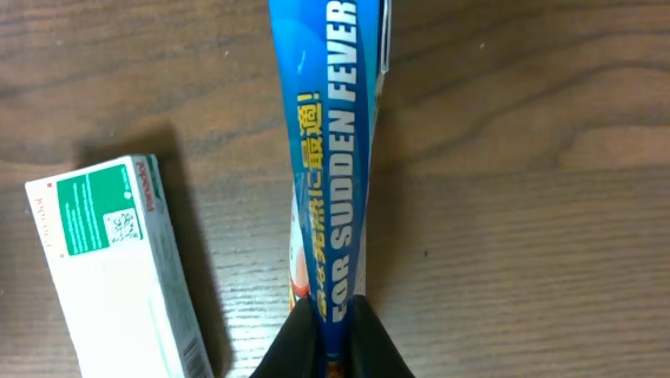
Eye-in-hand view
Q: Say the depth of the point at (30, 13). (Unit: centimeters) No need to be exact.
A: 18
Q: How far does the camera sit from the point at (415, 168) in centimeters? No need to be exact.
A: 17
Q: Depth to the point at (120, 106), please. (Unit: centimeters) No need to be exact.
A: 18
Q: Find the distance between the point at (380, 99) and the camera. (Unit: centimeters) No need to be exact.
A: 17
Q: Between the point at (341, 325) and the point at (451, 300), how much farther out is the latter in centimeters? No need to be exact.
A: 10
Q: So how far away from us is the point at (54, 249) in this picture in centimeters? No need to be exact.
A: 16
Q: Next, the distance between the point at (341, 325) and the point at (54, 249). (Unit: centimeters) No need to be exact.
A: 15
